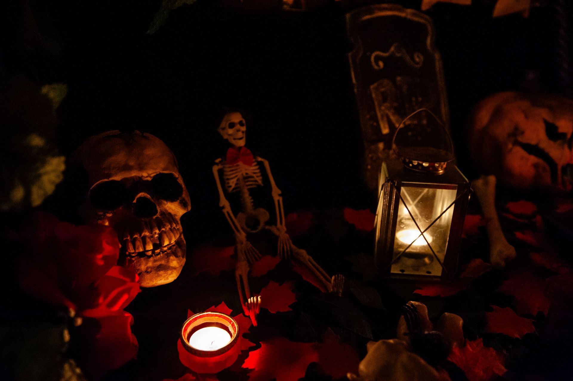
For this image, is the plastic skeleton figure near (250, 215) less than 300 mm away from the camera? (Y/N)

N.

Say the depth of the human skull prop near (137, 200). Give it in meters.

0.509 m.

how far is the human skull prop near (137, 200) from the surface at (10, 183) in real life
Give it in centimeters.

12.8 cm.

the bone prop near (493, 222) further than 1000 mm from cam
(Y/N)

N.

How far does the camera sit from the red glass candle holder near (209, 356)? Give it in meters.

0.439 m.

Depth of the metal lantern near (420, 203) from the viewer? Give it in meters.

0.539 m.

